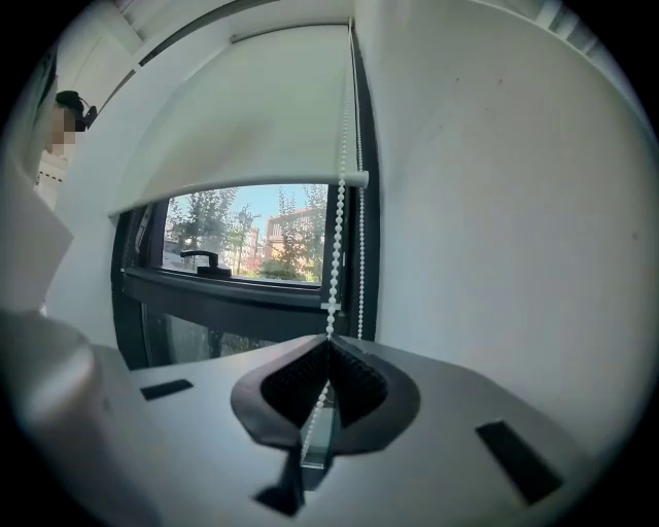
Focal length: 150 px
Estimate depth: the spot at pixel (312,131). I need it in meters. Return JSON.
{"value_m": 0.20}
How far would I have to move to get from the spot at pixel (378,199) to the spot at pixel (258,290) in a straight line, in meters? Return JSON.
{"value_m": 0.24}
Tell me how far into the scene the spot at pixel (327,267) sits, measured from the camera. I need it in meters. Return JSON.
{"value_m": 0.24}
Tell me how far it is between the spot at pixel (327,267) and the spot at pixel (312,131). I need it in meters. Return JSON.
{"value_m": 0.22}
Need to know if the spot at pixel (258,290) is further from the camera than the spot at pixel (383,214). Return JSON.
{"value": true}
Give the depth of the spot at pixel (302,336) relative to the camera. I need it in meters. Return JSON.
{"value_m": 0.25}
